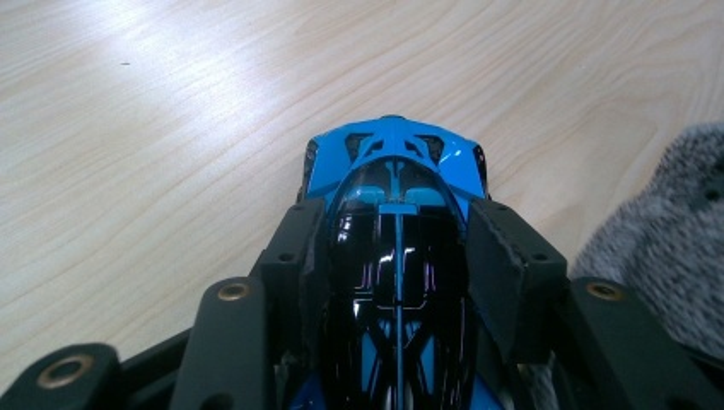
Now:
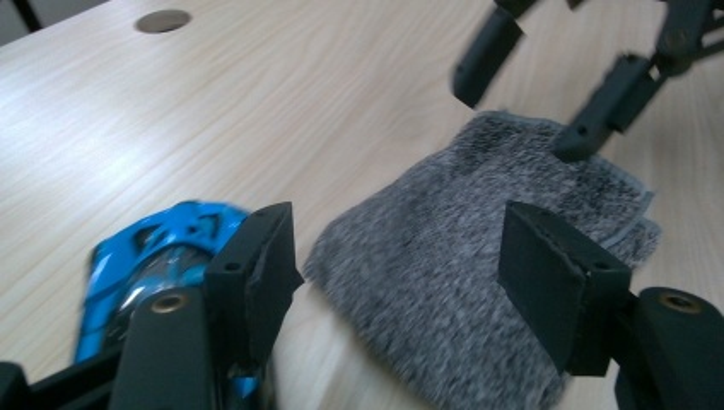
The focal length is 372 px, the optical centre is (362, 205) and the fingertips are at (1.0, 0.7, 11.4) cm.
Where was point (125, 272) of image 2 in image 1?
[342, 173]
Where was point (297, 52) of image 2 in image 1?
out of view
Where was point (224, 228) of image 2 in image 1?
[447, 153]
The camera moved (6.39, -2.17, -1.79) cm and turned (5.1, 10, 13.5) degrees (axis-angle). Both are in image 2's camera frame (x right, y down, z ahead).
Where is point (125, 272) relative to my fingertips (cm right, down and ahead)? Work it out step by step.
Match in image 1: (342, 173)
Lens distortion: small
Without the rotation = (342, 173) rotated by (-5.1, -10, -13.5) degrees = (273, 219)
Parallax in x = 273 − 125 = 148 px
Pixels from centre = 273 − 362 = -89 px
Depth = (focal length × move right − pixels from centre × move ahead) ÷ parallax = (372 × 6.39 − (-89) × (-1.79)) ÷ 148 = (2377.08 − 159.31) ÷ 148 = 2217.77 ÷ 148 = 15.0 cm
Right of the camera = (x − centre x) × depth ÷ focal length = (125 − 362) × 15.0 ÷ 372 = -9.6 cm
Down from the camera = (y − centre y) × depth ÷ focal length = (272 − 205) × 15.0 ÷ 372 = 2.7 cm
Offset = (right, down, depth) − fingertips = (-9.6, 2.7, 15.0) − (1.0, 0.7, 11.4) = (-10.6, 2.0, 3.6) cm
Between the fingers? no
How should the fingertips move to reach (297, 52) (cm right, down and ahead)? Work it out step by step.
Match in image 1: out of view, so can't triangulate
Estimated depth ≈ 30.3 cm
Right of the camera = (x − centre x) × depth ÷ focal length = (297 − 362) × 30.3 ÷ 372 = -5.3 cm
Down from the camera = (y − centre y) × depth ÷ focal length = (52 − 205) × 30.3 ÷ 372 = -12.5 cm
Offset = (right, down, depth) − fingertips = (-5.3, -12.5, 30.3) − (1.0, 0.7, 11.4) = (-6.3, -13.2, 18.9) cm
Between the fingers? no
